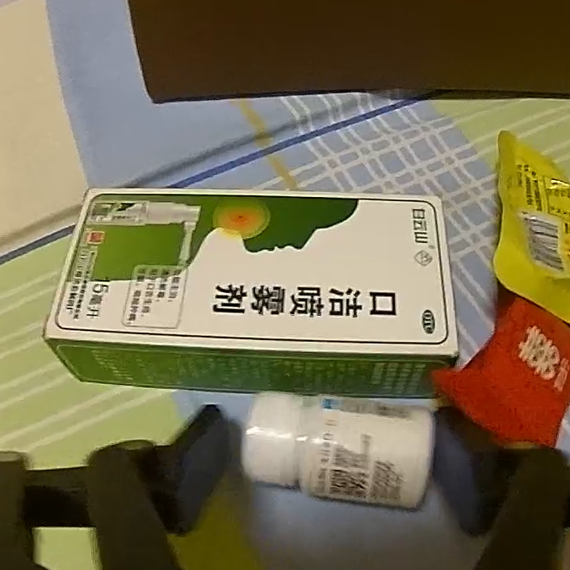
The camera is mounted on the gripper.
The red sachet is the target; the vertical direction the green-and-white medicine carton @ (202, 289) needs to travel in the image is down.
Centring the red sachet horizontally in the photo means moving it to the left.
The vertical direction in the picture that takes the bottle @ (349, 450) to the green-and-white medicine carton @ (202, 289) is up.
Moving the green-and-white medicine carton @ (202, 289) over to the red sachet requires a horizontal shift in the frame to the right.
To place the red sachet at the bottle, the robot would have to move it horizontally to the left in the image.
